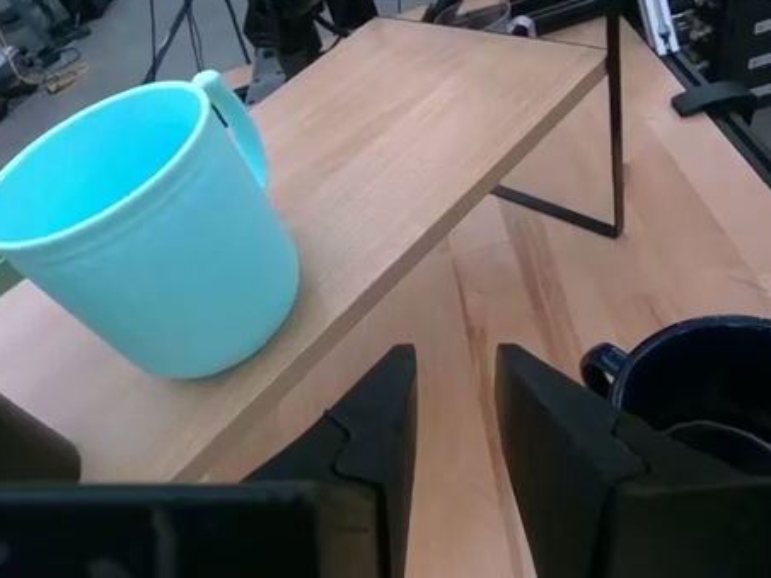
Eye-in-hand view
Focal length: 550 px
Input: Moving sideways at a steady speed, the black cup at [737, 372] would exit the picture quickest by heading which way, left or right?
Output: right
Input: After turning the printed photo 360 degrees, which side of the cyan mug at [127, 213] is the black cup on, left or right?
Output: right
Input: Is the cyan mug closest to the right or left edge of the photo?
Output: left
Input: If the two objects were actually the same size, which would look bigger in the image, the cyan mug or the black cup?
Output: the cyan mug
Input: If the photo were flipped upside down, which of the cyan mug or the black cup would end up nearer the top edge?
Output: the black cup
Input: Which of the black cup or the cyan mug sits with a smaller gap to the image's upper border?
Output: the cyan mug
